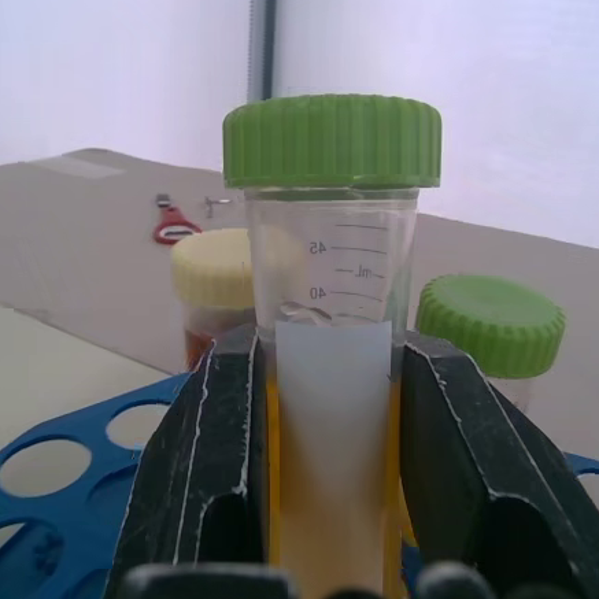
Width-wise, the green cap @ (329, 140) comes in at 1.2 centimeters.
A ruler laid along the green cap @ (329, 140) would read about 3.0 centimeters.
